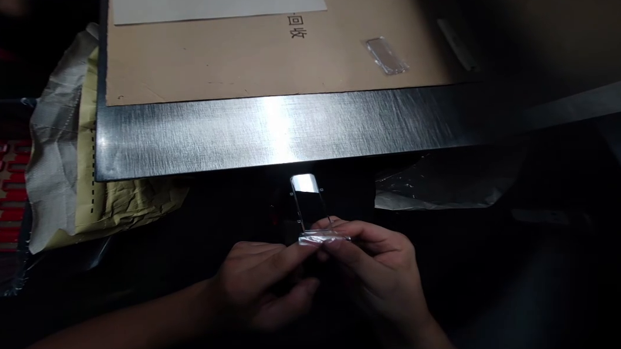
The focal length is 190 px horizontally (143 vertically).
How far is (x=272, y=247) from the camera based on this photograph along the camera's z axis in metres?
0.197

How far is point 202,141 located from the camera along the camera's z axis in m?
0.212

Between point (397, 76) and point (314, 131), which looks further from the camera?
point (397, 76)

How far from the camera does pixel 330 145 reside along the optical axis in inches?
9.86

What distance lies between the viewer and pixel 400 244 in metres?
0.198

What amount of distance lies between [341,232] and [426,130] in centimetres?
22.0

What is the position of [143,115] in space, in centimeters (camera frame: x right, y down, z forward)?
(-21.6, -10.1, 19.6)

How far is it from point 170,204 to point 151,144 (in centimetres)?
36.4

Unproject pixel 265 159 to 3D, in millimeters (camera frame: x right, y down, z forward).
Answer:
(-59, -25, 229)

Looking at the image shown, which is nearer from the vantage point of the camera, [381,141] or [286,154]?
[286,154]

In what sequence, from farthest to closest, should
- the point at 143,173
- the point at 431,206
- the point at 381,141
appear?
the point at 431,206, the point at 381,141, the point at 143,173

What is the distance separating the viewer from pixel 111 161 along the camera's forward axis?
0.184 meters

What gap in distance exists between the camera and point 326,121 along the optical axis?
0.830ft

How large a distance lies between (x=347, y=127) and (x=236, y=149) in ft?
0.502

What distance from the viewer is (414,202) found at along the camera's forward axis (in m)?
0.529

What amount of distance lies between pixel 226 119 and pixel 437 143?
0.287m

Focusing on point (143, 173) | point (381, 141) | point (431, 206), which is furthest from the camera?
point (431, 206)

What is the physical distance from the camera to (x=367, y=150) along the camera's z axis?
0.261 m

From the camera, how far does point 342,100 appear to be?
26.3 cm

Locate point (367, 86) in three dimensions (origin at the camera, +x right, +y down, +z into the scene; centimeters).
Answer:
(7.9, -16.7, 27.0)

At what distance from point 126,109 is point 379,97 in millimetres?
346

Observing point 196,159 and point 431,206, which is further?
point 431,206

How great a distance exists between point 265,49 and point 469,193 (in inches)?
24.46
